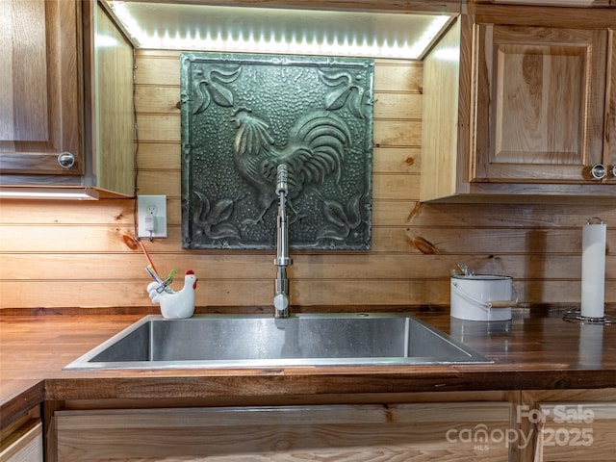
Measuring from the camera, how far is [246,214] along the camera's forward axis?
4.22ft

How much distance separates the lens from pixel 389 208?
133 cm

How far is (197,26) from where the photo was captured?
115cm

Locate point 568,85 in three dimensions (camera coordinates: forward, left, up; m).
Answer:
(1.04, -0.72, 0.40)

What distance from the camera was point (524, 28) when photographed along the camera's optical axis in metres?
1.04

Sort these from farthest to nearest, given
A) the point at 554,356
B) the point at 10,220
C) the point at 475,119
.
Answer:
1. the point at 10,220
2. the point at 475,119
3. the point at 554,356

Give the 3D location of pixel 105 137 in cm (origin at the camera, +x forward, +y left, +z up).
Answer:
(103, 55, 26)

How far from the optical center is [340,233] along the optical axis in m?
1.31

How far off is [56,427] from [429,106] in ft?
4.29

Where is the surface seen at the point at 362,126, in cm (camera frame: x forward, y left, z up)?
(131, -19, 36)

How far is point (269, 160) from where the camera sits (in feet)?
4.19

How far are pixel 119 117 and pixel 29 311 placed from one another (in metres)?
0.71

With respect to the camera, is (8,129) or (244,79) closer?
(8,129)

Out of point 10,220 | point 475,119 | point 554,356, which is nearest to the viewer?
point 554,356

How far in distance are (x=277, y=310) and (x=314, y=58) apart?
856 mm

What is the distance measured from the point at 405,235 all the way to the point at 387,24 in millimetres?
674

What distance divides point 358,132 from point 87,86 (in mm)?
816

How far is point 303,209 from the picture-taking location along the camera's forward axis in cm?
130

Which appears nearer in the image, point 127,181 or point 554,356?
point 554,356

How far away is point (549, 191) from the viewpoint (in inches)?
41.7

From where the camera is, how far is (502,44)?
3.39ft

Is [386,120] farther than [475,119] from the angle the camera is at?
Yes

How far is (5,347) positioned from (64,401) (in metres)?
0.32
